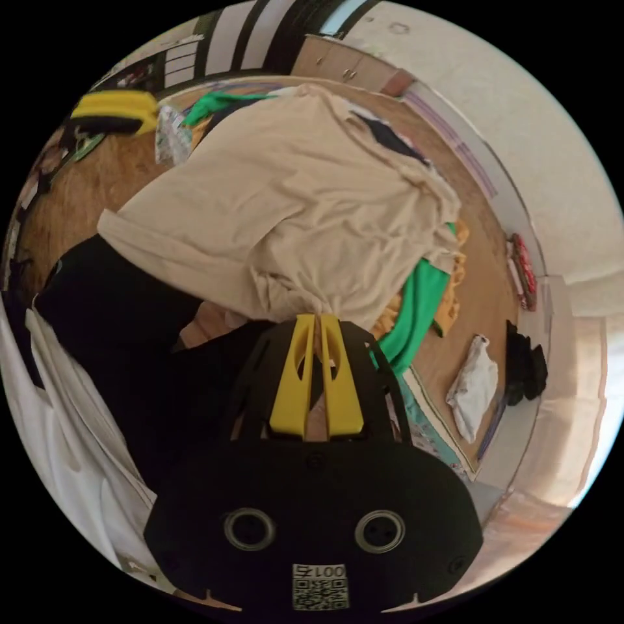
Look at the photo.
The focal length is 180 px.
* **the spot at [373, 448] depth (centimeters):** 4.6
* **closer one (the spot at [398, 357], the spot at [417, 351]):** spot at [398, 357]
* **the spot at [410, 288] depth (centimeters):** 29.3
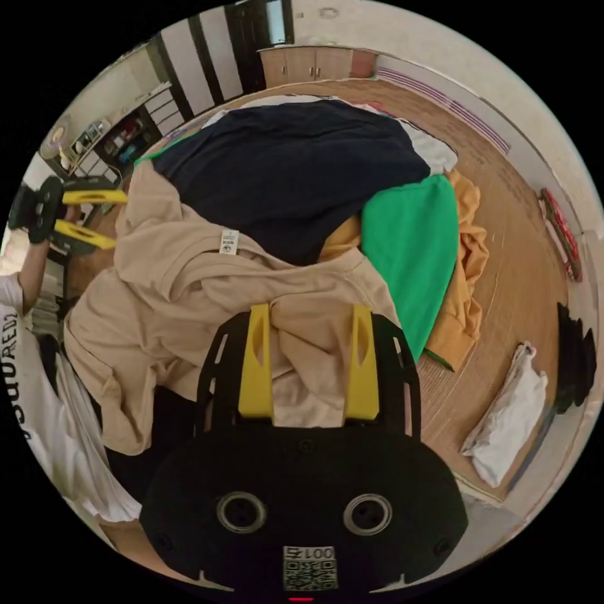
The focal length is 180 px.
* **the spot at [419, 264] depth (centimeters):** 18.5
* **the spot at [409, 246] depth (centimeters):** 19.0
